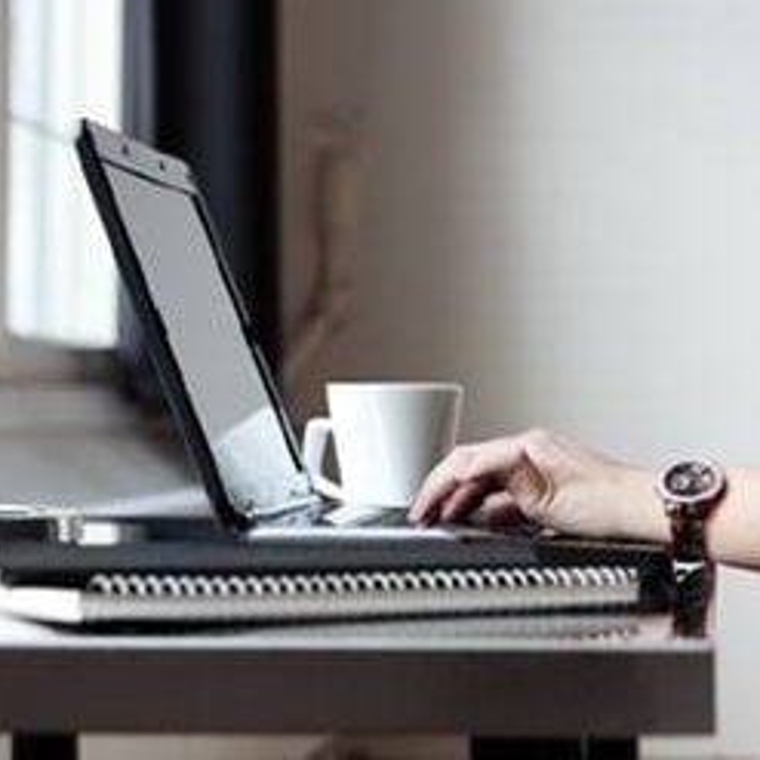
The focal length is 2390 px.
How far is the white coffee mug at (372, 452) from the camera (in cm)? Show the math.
Edges: (301, 444), (455, 444)
Real size ≈ 10.7 cm
Size in the image = 455 − 301 = 154 px
Distance = focal length × real size / size in the image = 2390 × 10.7 / 154 = 166.1 cm
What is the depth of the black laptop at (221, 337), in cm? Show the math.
Edges: (82, 119), (410, 537)
Real size ≈ 34.6 cm
Size in the image = √((410 − 82)² + (537 − 119)²) = 531 px
Distance = focal length × real size / size in the image = 2390 × 34.6 / 531 = 155.7 cm
